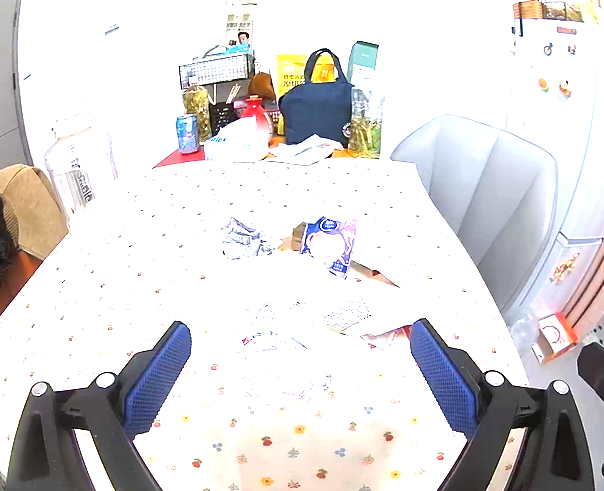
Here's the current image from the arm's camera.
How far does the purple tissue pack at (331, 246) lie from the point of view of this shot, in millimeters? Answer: Estimated at 292 mm.
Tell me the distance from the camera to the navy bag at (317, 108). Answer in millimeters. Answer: 670 mm, roughly.
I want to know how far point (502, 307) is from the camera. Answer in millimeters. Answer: 452 mm, roughly.
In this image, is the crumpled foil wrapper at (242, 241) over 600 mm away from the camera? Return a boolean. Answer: False
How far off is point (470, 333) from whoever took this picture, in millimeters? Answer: Depth: 232 mm.
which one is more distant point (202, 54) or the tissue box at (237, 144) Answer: Point (202, 54) is the more distant one.
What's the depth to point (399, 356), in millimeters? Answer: 219 mm, roughly.
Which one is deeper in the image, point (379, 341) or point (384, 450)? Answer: Point (379, 341) is further.
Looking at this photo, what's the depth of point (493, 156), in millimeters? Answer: Depth: 527 mm.
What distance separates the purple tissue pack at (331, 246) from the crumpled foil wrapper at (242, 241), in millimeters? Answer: I'd say 94 mm.
